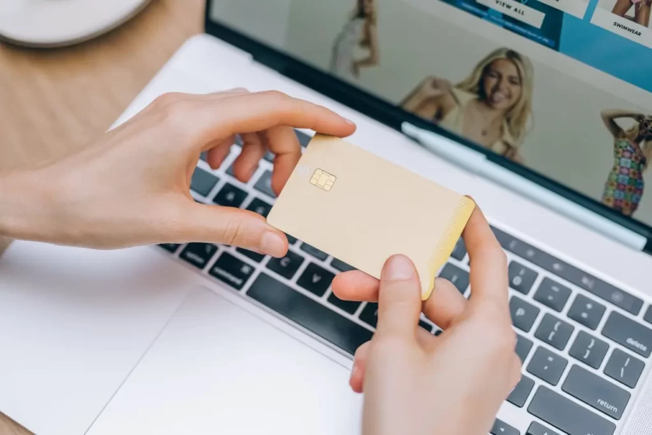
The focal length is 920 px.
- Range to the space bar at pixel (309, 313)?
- 479 millimeters
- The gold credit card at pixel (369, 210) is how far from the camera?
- 451 millimeters
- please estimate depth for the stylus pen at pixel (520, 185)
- 508 millimeters
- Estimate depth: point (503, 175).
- 509 millimeters
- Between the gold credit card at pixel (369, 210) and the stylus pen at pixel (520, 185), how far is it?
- 104 millimeters
